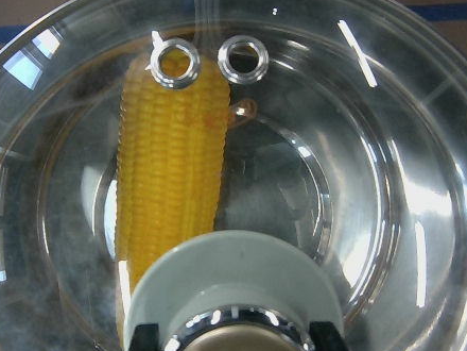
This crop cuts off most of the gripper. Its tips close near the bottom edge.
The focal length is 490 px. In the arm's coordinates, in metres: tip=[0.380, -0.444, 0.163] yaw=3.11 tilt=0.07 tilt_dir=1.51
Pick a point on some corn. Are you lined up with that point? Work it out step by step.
Corn: at (171, 130)
Going straight down, the gripper lands at: (233, 349)
Offset right in the image ~ -0.022 m
Offset up in the image ~ 0.066 m
Image right, in the arm's axes = (cos(yaw), sin(yaw)) = (cos(3.11), sin(3.11)) = (-1.000, 0.032)
Image up, in the arm's axes = (-sin(yaw), cos(yaw)) = (-0.032, -1.000)
Move = offset right * image right + offset up * image up = -0.022 * (-1.000, 0.032) + 0.066 * (-0.032, -1.000) = (0.020, -0.067) m
Goal = tip + move = (0.380, -0.444) + (0.020, -0.067) = (0.400, -0.511) m
Distance to move = sqrt(0.020**2 + (-0.067)**2) = 0.070 m
Lined up (within 0.02 m)? 0.070 >= 0.02, so no
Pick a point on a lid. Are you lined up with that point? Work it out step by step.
Lid: at (277, 101)
Going straight down, the gripper lands at: (233, 349)
Offset right in the image ~ 0.033 m
Offset up in the image ~ 0.077 m
Image right, in the arm's axes = (cos(yaw), sin(yaw)) = (cos(3.11), sin(3.11)) = (-1.000, 0.032)
Image up, in the arm's axes = (-sin(yaw), cos(yaw)) = (-0.032, -1.000)
Move = offset right * image right + offset up * image up = 0.033 * (-1.000, 0.032) + 0.077 * (-0.032, -1.000) = (-0.035, -0.076) m
Goal = tip + move = (0.380, -0.444) + (-0.035, -0.076) = (0.345, -0.520) m
Distance to move = sqrt((-0.035)**2 + (-0.076)**2) = 0.084 m
Lined up (within 0.02 m)? 0.084 >= 0.02, so no
